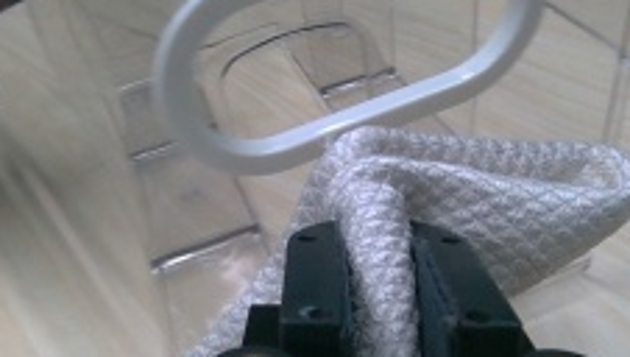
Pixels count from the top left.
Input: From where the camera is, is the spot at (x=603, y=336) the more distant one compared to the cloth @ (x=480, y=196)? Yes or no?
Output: Yes.
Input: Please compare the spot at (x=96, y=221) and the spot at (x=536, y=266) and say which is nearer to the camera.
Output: The spot at (x=536, y=266), it seems.
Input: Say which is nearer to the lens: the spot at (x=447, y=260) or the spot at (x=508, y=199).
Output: The spot at (x=447, y=260) is closest.
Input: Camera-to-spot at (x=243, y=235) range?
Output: Somewhere near 9.9in.
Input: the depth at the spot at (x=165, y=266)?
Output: 9.6in or so.
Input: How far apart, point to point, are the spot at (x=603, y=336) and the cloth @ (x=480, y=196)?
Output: Close to 4.0in.
